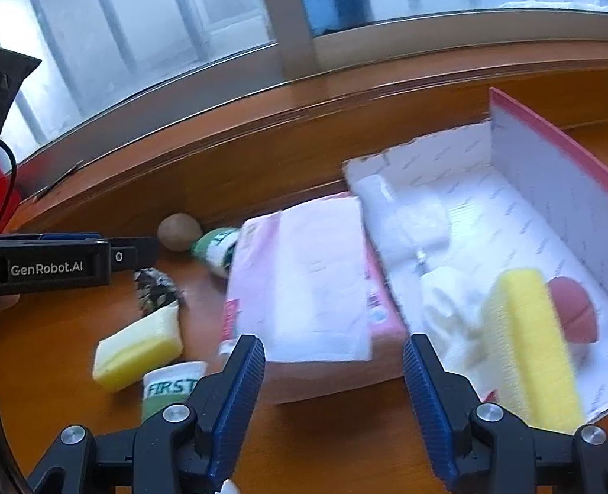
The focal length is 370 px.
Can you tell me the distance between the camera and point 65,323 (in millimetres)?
357

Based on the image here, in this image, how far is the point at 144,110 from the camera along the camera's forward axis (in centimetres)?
43.6

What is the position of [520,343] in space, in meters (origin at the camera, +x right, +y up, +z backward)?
(0.095, -0.043, -0.137)

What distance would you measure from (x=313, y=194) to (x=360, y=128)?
0.09 meters

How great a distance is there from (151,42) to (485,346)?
58.4cm

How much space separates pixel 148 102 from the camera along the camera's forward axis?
431 millimetres

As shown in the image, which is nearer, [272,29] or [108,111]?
[272,29]

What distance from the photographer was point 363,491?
17.6cm

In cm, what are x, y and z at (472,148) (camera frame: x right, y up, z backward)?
(17.0, 10.2, -33.2)

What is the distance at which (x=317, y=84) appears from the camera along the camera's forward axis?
38.0 cm

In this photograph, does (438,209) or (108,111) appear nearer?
(438,209)

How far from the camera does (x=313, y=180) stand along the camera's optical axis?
1.264 feet

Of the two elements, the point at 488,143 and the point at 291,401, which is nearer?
the point at 291,401

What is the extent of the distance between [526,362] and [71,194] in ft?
1.54

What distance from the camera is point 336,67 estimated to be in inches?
15.84

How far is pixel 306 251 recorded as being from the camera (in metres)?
0.23

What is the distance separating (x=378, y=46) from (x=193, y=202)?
0.29 meters

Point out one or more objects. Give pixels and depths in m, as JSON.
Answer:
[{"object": "pink-and-white soft pack", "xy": [300, 291], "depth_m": 0.210}]
